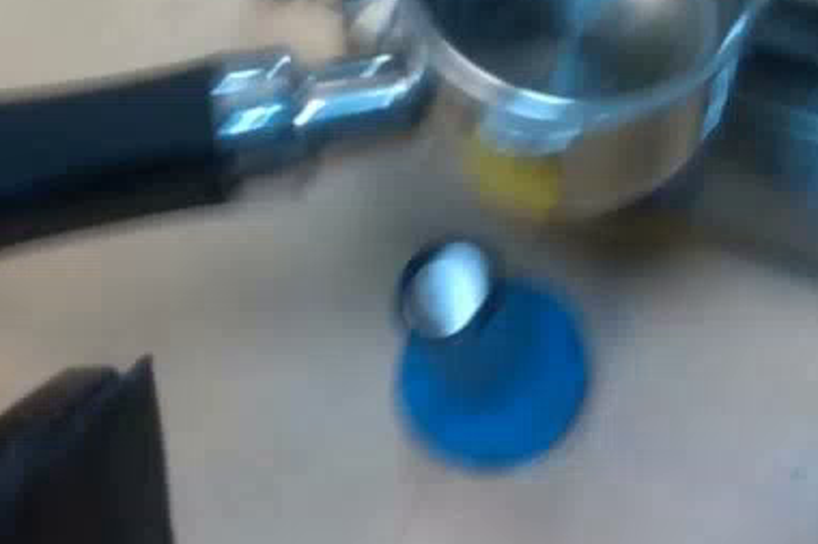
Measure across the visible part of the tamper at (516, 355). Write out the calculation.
Actual size: about 4.9 cm
Opposite edges: (399, 355), (586, 355)
Size in pixels = 586 - 399 = 187 px
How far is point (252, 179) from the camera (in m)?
0.226
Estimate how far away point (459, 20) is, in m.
0.227
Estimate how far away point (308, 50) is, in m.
0.408
